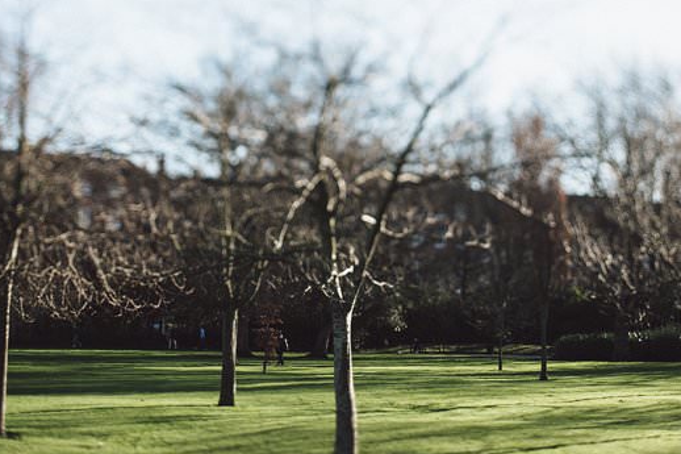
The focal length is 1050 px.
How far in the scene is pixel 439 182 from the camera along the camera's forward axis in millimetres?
14687

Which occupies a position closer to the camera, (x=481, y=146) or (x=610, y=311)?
(x=481, y=146)

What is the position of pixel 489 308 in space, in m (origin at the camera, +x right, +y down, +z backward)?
(7.54, 4.12, -52.88)

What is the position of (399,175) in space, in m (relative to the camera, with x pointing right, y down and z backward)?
(0.76, -0.66, -13.55)

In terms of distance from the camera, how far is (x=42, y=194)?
1790cm

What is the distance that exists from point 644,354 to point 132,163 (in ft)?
137

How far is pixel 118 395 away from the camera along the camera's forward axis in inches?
1128

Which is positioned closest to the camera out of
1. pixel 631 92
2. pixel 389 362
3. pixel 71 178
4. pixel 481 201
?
pixel 71 178

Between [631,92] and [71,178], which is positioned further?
[631,92]

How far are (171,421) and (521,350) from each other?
4300cm

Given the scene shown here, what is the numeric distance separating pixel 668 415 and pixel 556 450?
25.9 feet

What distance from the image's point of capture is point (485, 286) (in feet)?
178

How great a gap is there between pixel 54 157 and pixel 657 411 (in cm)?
1656

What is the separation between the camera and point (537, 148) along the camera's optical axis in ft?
56.9

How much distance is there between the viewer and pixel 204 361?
4844 centimetres

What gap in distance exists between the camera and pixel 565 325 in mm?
65421

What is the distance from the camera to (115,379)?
3486 centimetres

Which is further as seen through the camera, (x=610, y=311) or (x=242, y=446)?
(x=610, y=311)

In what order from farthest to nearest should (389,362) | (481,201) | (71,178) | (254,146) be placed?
(389,362), (481,201), (71,178), (254,146)

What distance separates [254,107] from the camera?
46.0 feet

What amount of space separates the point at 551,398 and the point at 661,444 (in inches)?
416

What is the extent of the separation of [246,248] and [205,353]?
4190 cm

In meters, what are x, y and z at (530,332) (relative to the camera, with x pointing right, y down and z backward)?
(12.31, 6.81, -67.81)
